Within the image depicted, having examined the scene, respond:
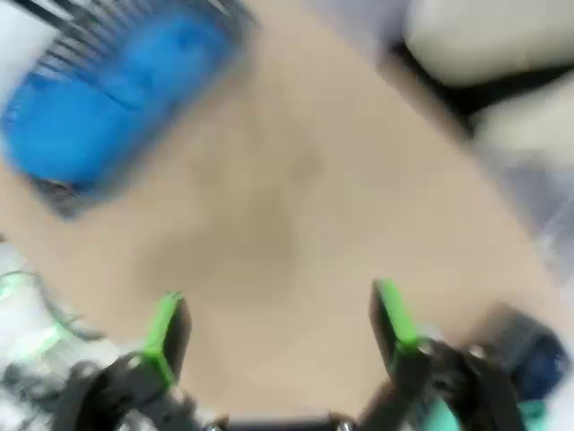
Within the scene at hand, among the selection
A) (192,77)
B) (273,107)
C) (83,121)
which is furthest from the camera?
(273,107)

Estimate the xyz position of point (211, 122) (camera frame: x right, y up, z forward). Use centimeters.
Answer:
(-10.2, 13.3, 41.2)

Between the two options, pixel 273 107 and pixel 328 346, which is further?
pixel 328 346

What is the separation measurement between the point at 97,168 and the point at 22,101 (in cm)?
10.9

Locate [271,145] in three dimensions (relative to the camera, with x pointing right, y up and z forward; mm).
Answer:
(-22, 101, 422)

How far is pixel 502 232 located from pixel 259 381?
47.4cm

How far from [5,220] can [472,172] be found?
77.6cm

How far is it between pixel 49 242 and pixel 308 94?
0.458 m

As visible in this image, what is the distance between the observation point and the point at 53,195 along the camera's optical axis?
1.005ft

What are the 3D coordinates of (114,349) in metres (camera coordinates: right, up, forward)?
(-0.388, -0.282, 0.622)

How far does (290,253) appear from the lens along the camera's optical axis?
0.451 meters

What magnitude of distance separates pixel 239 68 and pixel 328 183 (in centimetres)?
19.6

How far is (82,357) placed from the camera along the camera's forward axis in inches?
24.29

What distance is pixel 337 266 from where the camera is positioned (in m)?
0.459

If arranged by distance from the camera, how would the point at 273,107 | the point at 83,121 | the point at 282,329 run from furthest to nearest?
the point at 282,329 → the point at 273,107 → the point at 83,121

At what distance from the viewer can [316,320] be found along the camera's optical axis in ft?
1.556

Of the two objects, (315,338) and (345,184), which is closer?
(345,184)

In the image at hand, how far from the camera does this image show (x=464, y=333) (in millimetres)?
500

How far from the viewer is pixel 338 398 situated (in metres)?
0.512

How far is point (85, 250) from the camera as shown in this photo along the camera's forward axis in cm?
43.4

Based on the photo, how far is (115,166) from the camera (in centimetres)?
30.9

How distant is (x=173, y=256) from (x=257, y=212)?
136mm
